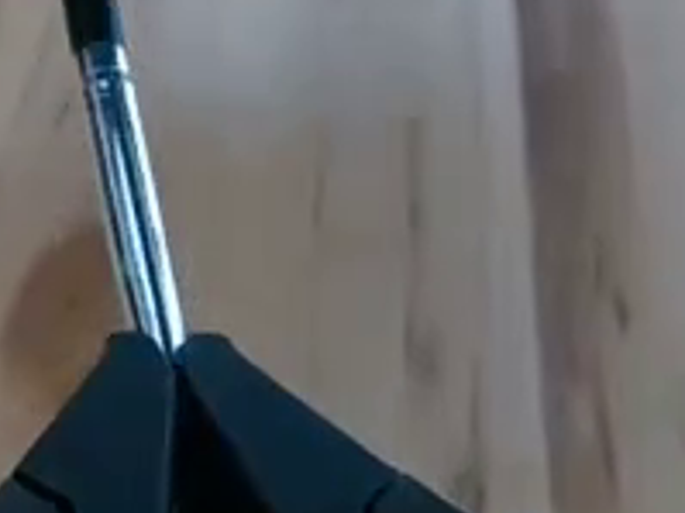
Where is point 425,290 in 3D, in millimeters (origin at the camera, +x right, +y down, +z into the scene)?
(11, 5, 166)

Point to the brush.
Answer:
(122, 187)

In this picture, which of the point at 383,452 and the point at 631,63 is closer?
the point at 383,452

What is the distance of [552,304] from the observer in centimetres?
16.8

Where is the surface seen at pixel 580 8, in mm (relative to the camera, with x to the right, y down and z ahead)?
(39, -43, 203)

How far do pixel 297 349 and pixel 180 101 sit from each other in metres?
0.047

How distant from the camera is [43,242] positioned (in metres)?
0.160

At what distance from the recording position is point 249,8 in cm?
19.2

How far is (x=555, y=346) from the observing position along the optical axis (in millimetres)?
165

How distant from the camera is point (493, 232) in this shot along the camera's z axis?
174mm

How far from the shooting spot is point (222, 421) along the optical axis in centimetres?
8.6

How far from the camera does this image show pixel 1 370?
0.485 feet

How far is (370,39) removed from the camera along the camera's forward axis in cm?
19.2

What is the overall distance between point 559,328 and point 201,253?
0.051m

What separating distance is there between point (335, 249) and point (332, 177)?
0.013 metres

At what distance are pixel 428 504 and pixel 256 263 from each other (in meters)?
0.091
